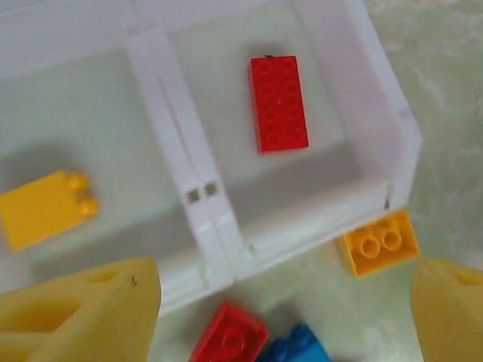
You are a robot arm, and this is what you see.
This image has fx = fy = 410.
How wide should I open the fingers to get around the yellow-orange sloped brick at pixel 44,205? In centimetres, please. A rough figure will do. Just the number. 3
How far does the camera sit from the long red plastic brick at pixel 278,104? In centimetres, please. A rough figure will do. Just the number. 27
